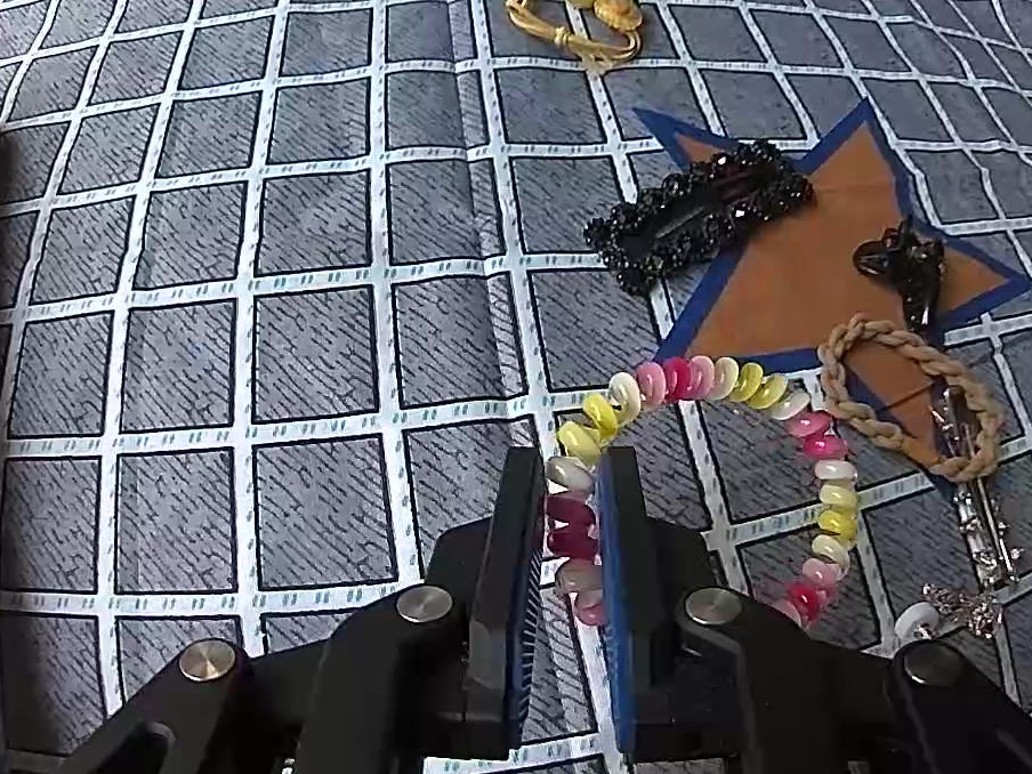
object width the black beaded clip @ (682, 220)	29 mm
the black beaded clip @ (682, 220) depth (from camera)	213 mm
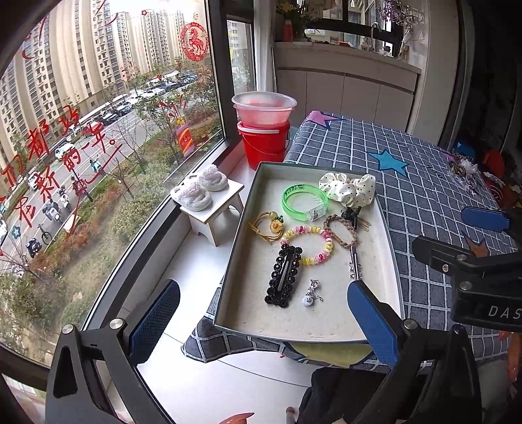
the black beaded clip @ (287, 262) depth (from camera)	246 mm
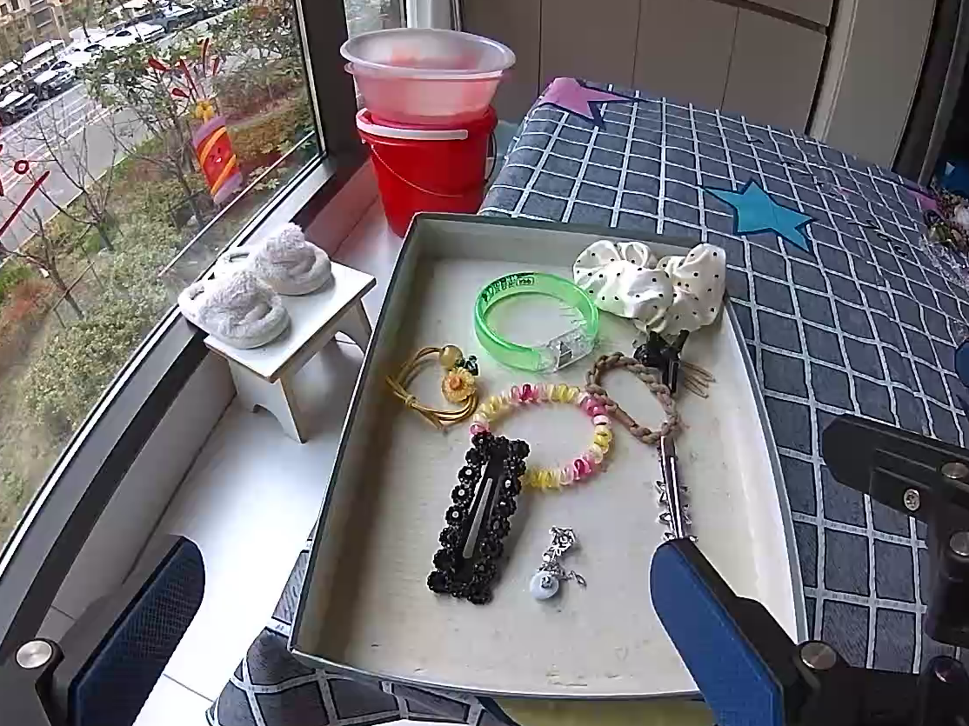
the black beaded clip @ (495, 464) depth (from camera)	249 mm
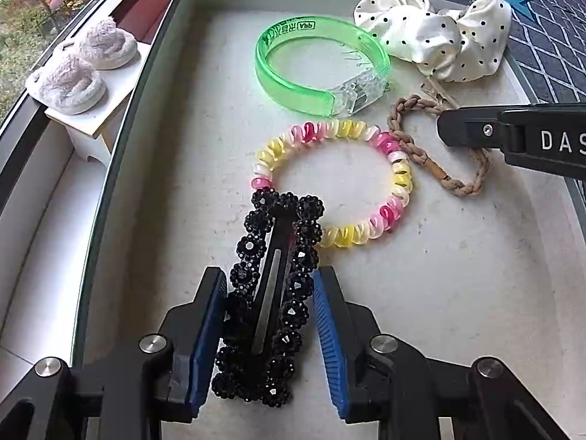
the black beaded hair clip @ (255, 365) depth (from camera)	111 mm
